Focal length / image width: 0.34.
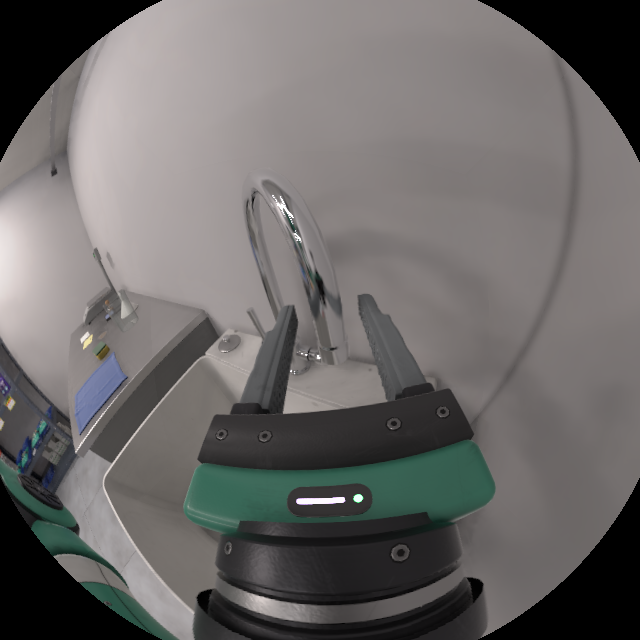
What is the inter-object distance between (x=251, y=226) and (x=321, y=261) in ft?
0.570

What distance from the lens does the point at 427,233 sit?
226mm

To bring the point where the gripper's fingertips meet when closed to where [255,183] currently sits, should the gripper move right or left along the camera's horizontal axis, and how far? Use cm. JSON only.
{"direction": "left", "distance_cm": 5.5}

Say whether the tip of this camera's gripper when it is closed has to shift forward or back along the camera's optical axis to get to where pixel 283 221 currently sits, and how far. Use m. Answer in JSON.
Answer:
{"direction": "back", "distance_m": 0.045}

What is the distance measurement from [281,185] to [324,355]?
129 mm

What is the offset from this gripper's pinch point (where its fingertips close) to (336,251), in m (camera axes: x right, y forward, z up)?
(0.018, 0.134, 0.091)

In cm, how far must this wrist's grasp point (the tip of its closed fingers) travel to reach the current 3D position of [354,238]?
15.5

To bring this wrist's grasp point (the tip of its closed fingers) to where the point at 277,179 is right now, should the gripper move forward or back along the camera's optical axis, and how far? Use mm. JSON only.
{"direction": "back", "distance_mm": 44}

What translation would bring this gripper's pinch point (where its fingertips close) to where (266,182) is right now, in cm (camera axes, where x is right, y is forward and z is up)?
(-4.3, -4.2, 8.7)

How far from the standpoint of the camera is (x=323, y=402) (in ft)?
1.200

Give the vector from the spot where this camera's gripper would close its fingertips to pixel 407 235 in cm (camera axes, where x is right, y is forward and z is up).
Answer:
(10.4, 7.3, 9.8)

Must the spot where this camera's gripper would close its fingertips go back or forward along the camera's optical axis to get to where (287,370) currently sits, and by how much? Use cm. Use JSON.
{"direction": "back", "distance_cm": 5.3}

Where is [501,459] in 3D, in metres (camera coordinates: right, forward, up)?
(0.287, 0.201, -0.220)

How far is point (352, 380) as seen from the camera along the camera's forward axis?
1.290ft

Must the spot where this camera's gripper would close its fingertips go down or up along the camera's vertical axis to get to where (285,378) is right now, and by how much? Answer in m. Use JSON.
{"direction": "down", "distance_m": 0.039}

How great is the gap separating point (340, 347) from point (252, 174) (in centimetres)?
15.9

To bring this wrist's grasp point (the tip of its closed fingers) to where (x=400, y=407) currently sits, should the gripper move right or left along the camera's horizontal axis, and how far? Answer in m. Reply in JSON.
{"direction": "right", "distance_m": 0.018}

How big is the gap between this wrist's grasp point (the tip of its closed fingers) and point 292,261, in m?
0.209

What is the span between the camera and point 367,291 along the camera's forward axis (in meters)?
0.322

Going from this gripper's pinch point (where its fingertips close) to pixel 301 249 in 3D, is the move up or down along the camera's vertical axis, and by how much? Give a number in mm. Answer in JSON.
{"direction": "up", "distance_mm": 34}
